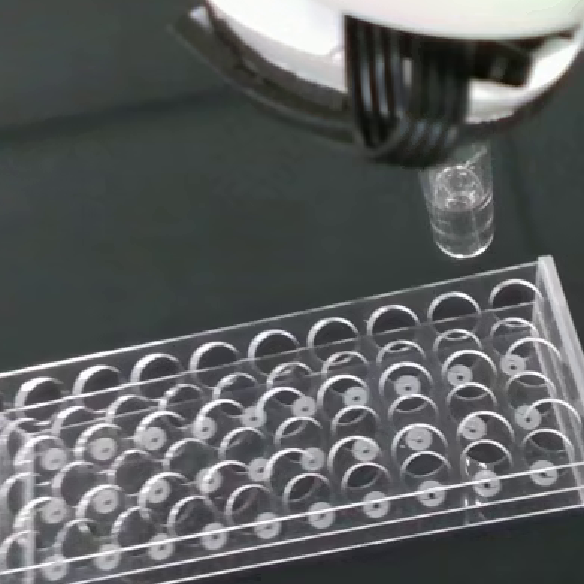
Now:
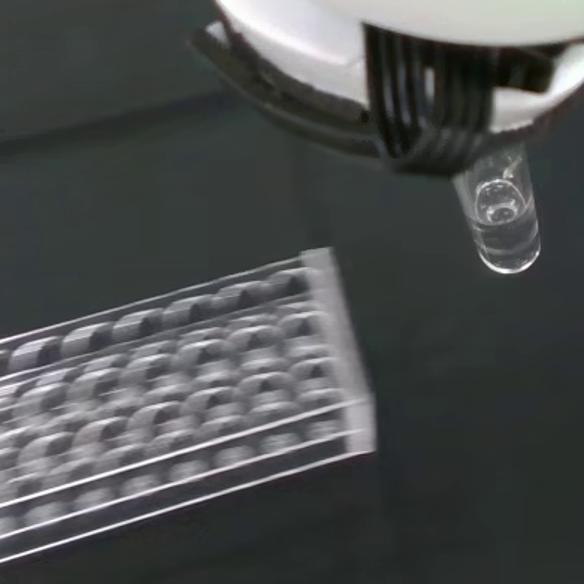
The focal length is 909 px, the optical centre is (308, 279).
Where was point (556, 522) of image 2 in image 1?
out of view
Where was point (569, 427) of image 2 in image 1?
out of view
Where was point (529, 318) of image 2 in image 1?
out of view
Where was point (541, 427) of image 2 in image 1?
out of view
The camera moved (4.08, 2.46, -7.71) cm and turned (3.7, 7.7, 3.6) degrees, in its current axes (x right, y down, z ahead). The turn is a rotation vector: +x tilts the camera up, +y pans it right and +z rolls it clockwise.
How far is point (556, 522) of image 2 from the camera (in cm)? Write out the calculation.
In image 1: out of view, so can't triangulate
Depth by eye ≈ 43.8 cm
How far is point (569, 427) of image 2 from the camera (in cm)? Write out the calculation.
In image 1: out of view, so can't triangulate
Depth by eye ≈ 46.1 cm
